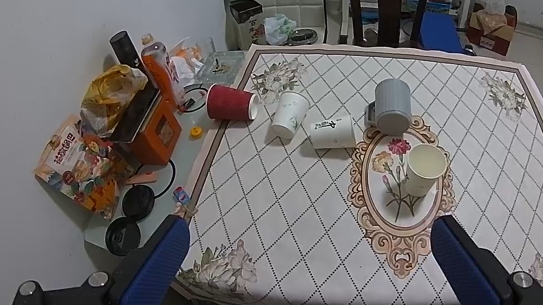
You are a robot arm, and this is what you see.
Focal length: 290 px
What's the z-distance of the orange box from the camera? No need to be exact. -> 0.61 meters
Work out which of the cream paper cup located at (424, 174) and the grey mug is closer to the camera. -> the cream paper cup
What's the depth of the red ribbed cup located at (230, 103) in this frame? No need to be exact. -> 0.67 meters
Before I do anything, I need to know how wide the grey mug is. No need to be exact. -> 0.09 meters
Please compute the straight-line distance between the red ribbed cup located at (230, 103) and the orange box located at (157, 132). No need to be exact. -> 0.19 meters
